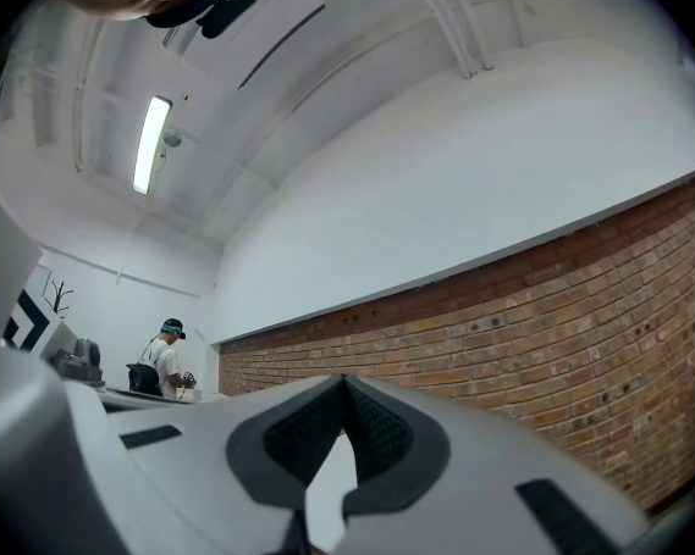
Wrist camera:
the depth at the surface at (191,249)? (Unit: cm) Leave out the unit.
268.9
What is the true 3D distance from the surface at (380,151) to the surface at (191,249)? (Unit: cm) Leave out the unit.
340.0
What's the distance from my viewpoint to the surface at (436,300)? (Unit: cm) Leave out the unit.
79.7
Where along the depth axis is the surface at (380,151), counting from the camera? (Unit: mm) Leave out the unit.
1150
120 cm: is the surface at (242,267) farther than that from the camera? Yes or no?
Yes.
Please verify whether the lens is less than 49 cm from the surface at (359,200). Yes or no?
No.
